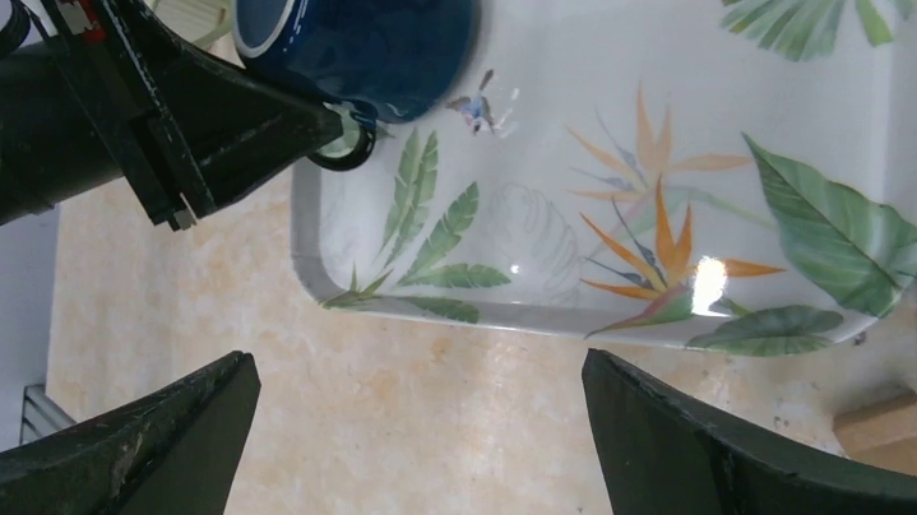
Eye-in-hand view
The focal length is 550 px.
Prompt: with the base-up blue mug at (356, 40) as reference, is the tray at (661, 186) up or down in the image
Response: Down

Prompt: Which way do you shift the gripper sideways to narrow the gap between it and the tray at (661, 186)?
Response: Right

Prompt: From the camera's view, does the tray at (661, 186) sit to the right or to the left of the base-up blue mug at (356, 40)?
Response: Right

